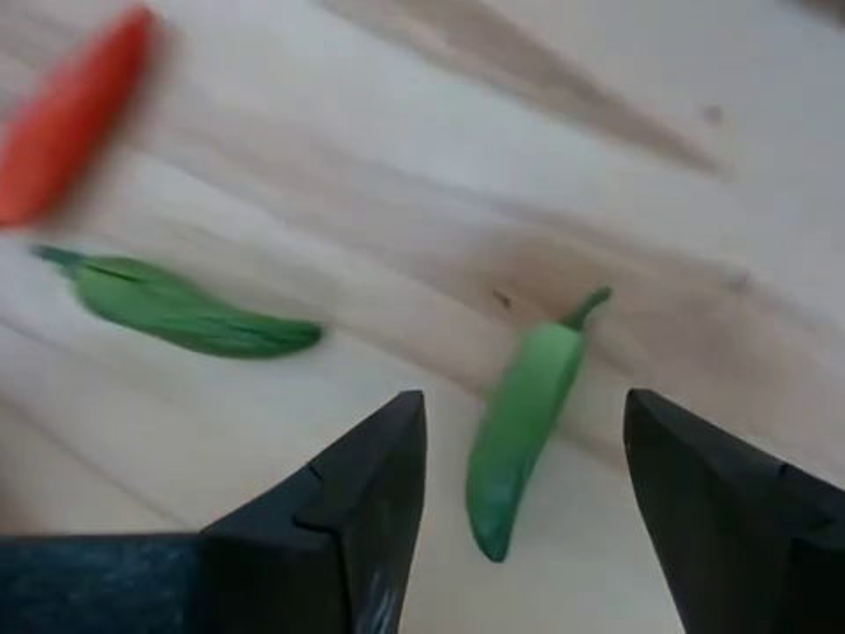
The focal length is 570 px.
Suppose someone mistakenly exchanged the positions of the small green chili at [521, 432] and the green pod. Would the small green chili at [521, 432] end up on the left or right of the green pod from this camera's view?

left

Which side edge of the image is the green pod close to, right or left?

left

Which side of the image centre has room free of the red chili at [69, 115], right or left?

right

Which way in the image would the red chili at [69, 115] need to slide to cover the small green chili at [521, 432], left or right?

right

